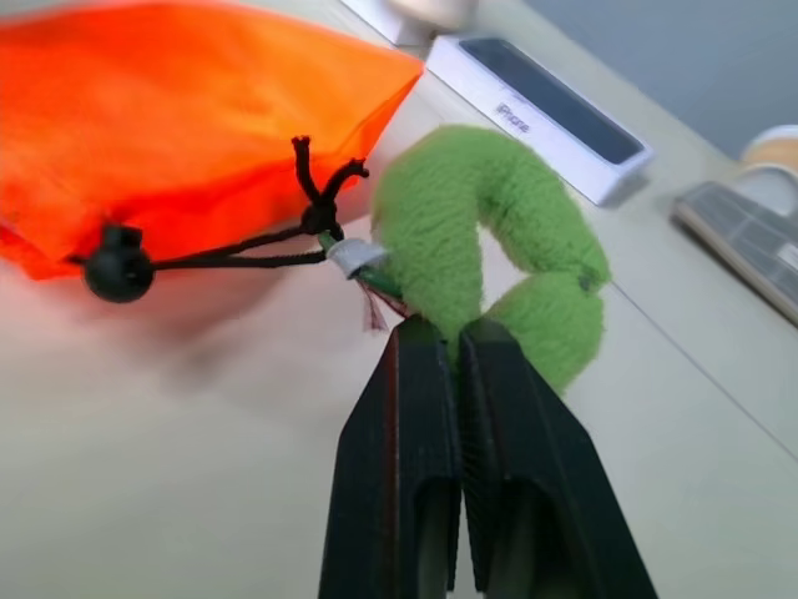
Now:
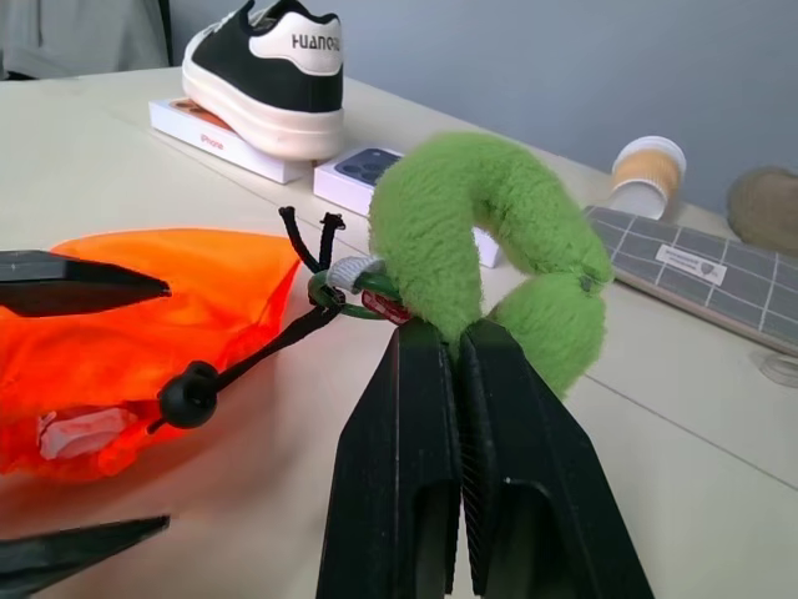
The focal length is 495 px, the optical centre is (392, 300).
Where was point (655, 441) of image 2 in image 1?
[739, 437]
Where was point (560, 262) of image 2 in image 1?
moved
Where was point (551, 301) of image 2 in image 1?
moved
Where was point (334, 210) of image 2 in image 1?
[444, 90]
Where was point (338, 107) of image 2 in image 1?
out of view
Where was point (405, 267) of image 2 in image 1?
moved
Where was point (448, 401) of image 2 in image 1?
on the gripper
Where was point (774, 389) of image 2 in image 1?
out of view
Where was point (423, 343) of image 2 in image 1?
on the gripper
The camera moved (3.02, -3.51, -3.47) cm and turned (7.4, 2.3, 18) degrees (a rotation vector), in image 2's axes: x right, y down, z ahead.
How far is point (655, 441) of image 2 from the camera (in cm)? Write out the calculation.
Same point in image 1: (739, 437)
Lens distortion: small
Without the rotation = (739, 437) rotated by (-7.4, -2.3, -18) degrees = (755, 389)
Disparity in x = 755 - 655 = 100 px
Pixels from centre = 755 - 392 = 363 px
Depth = (focal length × move right - pixels from centre × move ahead) / disparity = (495 × 3.02 - 363 × (-3.47)) / 100 = (1494.9 - (-1259.61)) / 100 = 2754.51 / 100 = 27.5 cm
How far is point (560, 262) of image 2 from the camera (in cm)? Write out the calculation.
Same point in image 1: it moved, so can't triangulate
Depth by eye ≈ 10.1 cm
